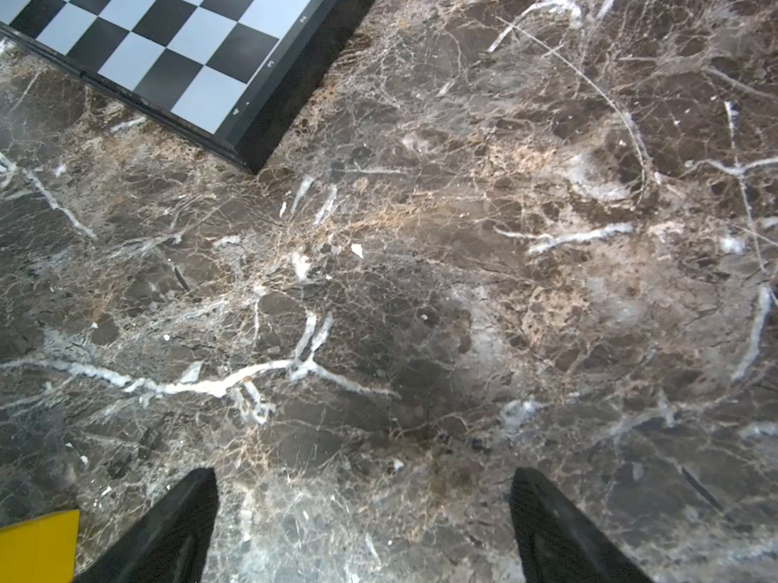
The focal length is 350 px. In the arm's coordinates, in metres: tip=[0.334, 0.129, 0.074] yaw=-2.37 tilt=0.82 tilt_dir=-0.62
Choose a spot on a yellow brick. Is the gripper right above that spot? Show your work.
Yellow brick: at (20, 546)
Spot straight below the gripper: (388, 457)
Error right in the picture ≈ -0.149 m
Error up in the picture ≈ -0.032 m
Picture right, in the arm's axes = (cos(yaw), sin(yaw)) = (cos(-2.37), sin(-2.37)) = (-0.717, -0.697)
Picture up, in the arm's axes = (-sin(yaw), cos(yaw)) = (0.697, -0.717)
Move = error right * picture right + error up * picture up = -0.149 * (-0.717, -0.697) + (-0.032) * (0.697, -0.717) = (0.085, 0.127) m
Target = tip + move = (0.334, 0.129) + (0.085, 0.127) = (0.419, 0.256) m
Distance to move = sqrt(0.085^2 + 0.127^2) = 0.153 m
Lined up (within 0.02 m)? 0.153 >= 0.02, so no
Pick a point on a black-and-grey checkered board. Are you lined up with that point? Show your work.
Black-and-grey checkered board: at (167, 31)
Spot straight below the gripper: (388, 457)
Error right in the picture ≈ -0.125 m
Error up in the picture ≈ 0.217 m
Picture right, in the arm's axes = (cos(yaw), sin(yaw)) = (cos(-2.37), sin(-2.37)) = (-0.717, -0.697)
Picture up, in the arm's axes = (-sin(yaw), cos(yaw)) = (0.697, -0.717)
Move = error right * picture right + error up * picture up = -0.125 * (-0.717, -0.697) + 0.217 * (0.697, -0.717) = (0.241, -0.068) m
Target = tip + move = (0.334, 0.129) + (0.241, -0.068) = (0.575, 0.061) m
Distance to move = sqrt(0.241^2 + (-0.068)^2) = 0.250 m
Lined up (within 0.02 m)? 0.250 >= 0.02, so no
